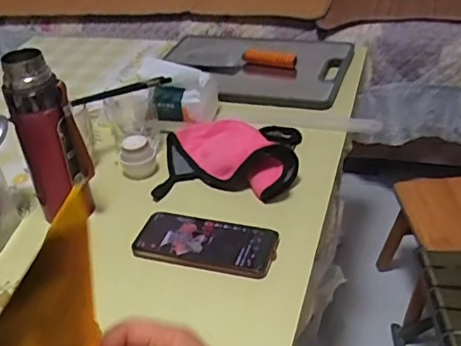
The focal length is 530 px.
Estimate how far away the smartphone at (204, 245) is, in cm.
63.7
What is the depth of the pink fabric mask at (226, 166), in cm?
75.4
